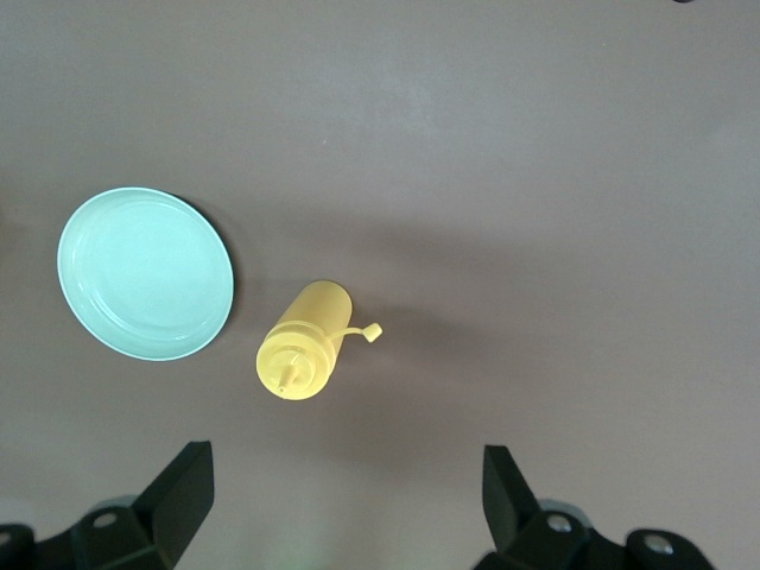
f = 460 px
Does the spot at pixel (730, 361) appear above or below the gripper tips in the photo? above
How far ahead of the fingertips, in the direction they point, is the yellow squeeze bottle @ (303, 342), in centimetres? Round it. 21 centimetres
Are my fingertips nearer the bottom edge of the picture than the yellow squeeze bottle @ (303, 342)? yes
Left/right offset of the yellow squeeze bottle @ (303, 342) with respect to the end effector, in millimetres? 51 millimetres left
